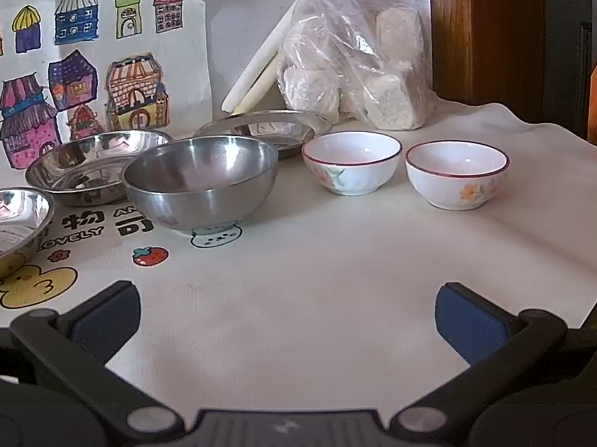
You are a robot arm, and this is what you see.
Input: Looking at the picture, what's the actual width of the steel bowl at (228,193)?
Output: 11.0 centimetres
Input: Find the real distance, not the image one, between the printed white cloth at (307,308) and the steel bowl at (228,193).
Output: 10.1 centimetres
